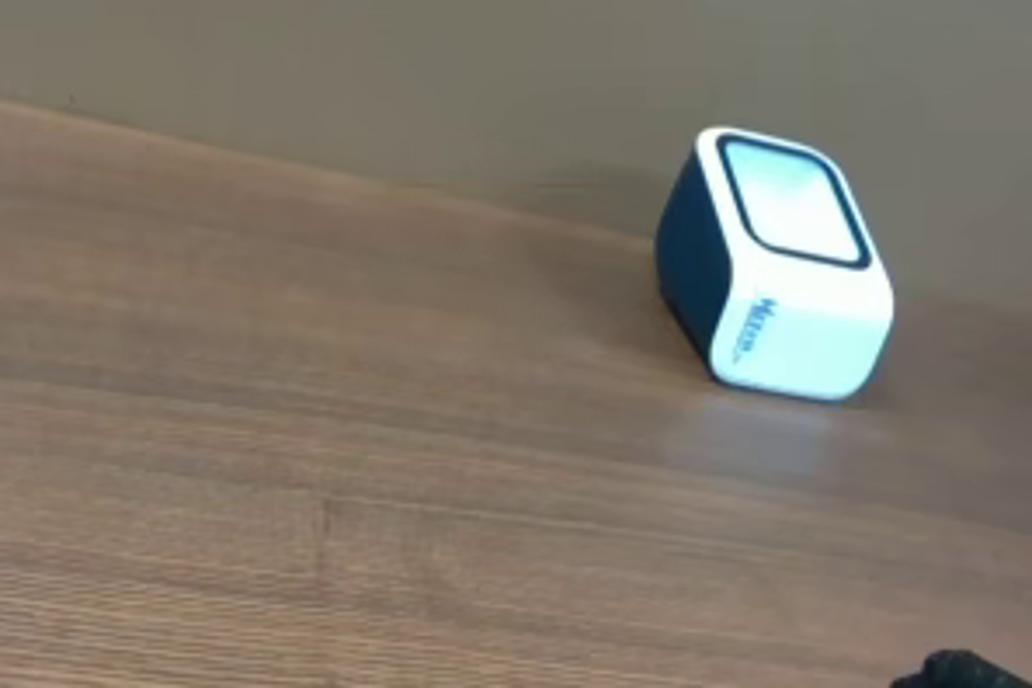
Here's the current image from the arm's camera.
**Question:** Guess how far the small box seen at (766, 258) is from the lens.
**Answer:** Approx. 52.3 cm

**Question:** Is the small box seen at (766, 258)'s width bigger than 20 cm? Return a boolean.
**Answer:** False

